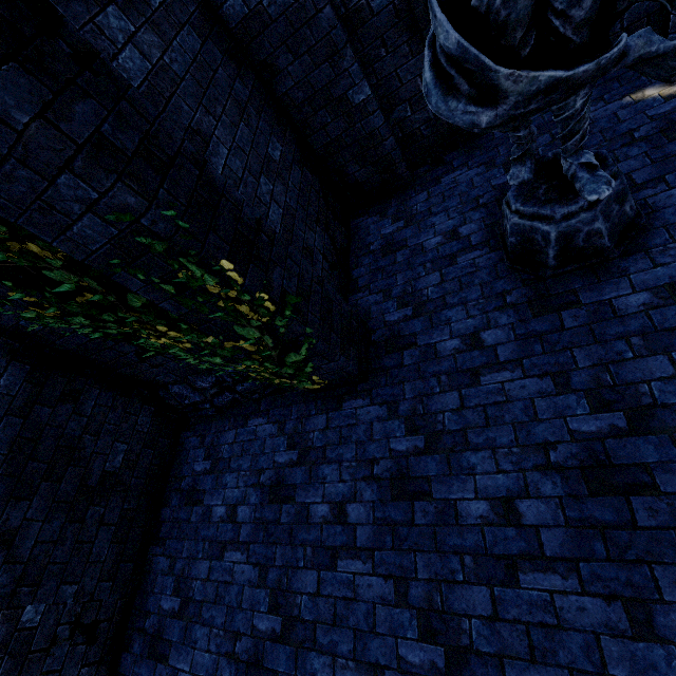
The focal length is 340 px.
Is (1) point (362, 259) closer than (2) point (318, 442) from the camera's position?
No

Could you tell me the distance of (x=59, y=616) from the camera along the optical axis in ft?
11.8

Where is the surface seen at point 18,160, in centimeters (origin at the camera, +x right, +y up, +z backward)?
(-158, 88, -167)

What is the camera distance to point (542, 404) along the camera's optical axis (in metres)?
2.76

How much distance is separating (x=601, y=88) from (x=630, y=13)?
630 mm

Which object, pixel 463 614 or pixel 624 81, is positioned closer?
pixel 463 614

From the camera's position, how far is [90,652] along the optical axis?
12.2 ft

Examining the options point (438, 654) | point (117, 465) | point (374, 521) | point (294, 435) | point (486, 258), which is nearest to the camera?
point (438, 654)

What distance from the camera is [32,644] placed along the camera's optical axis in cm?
337

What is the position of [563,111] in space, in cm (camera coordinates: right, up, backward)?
(162, 163, -243)

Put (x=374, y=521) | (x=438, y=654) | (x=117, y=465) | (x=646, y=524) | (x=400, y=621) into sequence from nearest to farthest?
(x=646, y=524)
(x=438, y=654)
(x=400, y=621)
(x=374, y=521)
(x=117, y=465)

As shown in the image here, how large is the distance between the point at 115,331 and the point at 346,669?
3594 mm

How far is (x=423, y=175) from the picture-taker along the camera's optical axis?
195 inches

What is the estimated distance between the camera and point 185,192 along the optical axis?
219 centimetres

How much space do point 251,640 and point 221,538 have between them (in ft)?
3.47

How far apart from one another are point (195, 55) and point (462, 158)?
133 inches

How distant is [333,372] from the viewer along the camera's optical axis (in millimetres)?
3607

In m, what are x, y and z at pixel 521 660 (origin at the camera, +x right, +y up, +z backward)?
(1.17, -2.06, -2.16)

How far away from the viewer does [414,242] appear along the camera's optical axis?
174 inches

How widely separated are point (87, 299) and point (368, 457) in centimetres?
284

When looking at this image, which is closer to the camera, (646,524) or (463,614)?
(646,524)

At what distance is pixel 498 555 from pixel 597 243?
2.65m

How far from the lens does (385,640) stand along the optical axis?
2604 millimetres
